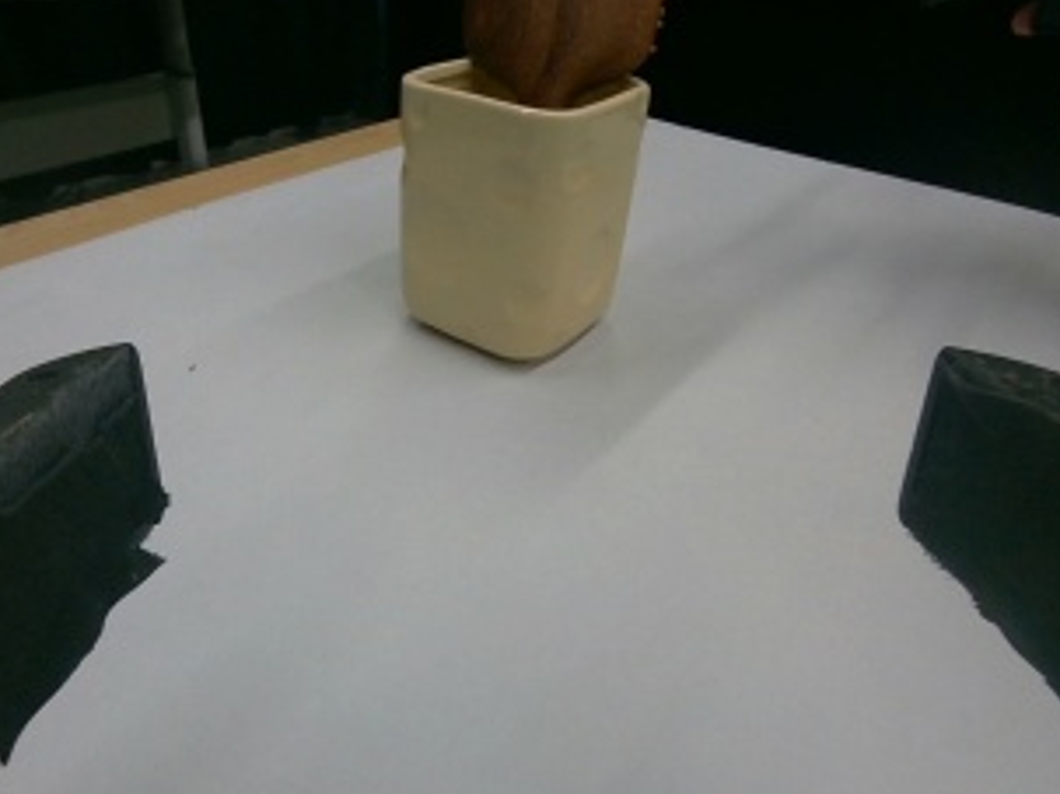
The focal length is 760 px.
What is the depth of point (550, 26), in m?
0.287
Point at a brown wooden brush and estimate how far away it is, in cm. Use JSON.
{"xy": [564, 33], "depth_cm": 28.6}
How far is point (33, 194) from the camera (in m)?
1.861
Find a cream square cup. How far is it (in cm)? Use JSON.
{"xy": [519, 208], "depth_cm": 28.5}
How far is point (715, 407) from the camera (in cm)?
31.5
